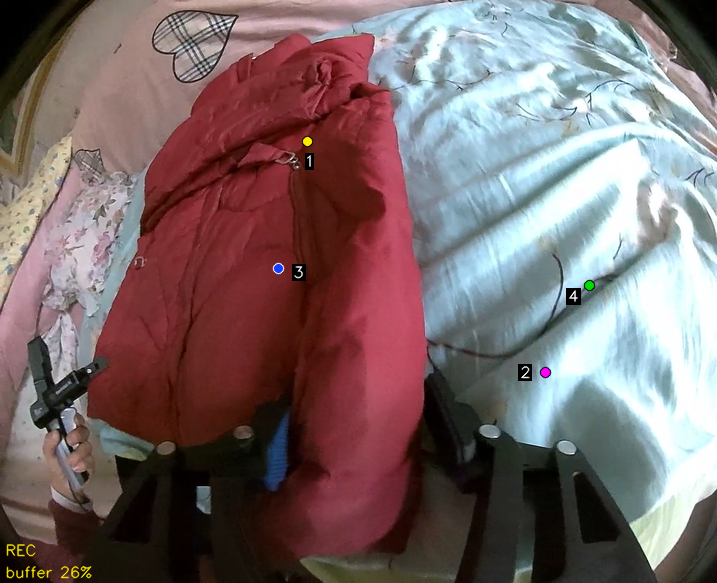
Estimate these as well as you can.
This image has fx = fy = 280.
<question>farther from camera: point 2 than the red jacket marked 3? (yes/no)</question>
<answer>no</answer>
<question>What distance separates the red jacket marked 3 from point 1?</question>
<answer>0.146 m</answer>
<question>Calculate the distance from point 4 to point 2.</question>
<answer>0.048 m</answer>
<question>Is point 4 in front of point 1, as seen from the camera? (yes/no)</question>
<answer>yes</answer>
